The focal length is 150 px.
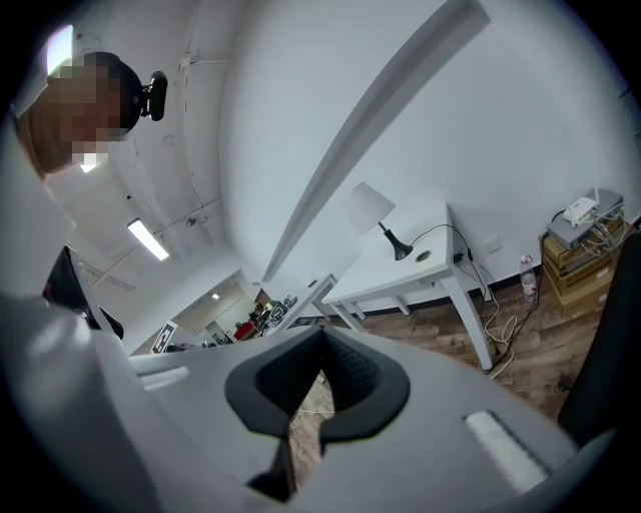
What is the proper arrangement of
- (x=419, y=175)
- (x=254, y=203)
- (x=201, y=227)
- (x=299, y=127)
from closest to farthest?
(x=419, y=175)
(x=299, y=127)
(x=254, y=203)
(x=201, y=227)

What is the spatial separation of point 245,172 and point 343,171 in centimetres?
123.9

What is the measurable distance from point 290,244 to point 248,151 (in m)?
1.231

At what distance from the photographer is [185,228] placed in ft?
8.144

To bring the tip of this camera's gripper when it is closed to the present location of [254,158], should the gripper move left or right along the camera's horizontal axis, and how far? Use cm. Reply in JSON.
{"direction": "left", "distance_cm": 69.1}

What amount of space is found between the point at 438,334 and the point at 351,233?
1.037 metres

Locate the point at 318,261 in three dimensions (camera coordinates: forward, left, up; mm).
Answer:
(1803, 50, -102)

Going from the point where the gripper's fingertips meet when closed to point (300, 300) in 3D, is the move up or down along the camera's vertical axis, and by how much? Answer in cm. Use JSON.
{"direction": "down", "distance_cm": 50.0}

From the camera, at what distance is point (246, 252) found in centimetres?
305.7

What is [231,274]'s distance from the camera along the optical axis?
3.437 metres

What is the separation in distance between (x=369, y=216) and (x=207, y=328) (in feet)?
19.916

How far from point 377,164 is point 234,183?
6.341ft

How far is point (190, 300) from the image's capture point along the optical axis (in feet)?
8.948

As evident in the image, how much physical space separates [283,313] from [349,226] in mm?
1192

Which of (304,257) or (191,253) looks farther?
(191,253)

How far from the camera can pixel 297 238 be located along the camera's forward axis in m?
1.830

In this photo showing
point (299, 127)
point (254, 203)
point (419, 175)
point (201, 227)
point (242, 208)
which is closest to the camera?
point (419, 175)

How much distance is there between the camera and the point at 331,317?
96.12 inches

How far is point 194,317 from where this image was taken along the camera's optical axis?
4.009 metres

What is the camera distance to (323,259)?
1.732 m

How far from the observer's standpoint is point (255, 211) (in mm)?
1860

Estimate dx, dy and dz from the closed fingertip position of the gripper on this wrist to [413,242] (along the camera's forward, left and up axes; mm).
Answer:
(515, -412, 96)

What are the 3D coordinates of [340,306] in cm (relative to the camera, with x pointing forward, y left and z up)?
(96.9, -11.2, -35.7)

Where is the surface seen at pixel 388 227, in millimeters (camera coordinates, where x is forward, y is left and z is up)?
(1022, -464, 176)

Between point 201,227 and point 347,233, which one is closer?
point 347,233

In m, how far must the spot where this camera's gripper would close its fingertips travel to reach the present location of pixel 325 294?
2.040

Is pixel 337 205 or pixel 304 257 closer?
pixel 337 205
